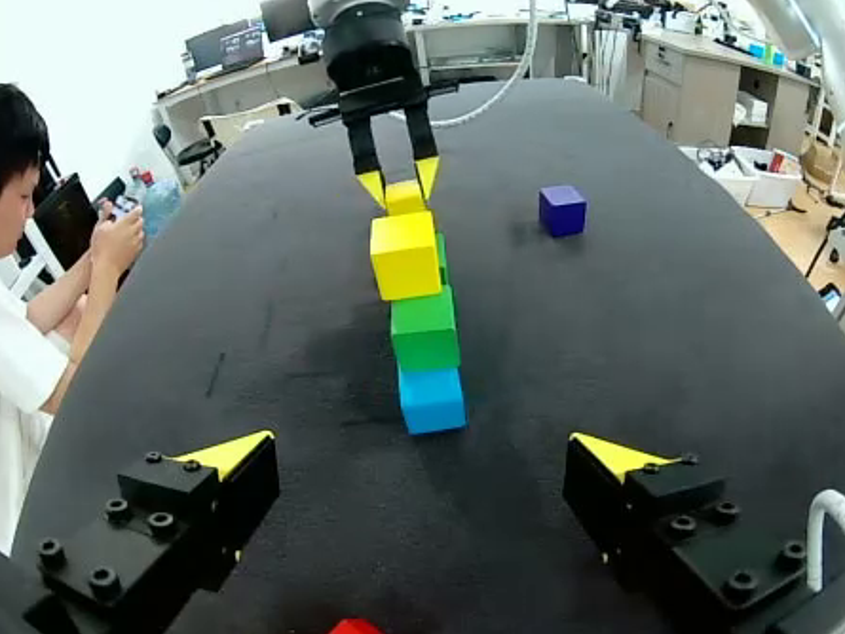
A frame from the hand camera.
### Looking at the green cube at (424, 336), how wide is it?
3.0 cm.

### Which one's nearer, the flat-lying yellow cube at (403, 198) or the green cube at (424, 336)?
The green cube.

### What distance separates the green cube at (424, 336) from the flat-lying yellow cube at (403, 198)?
7.9 cm.

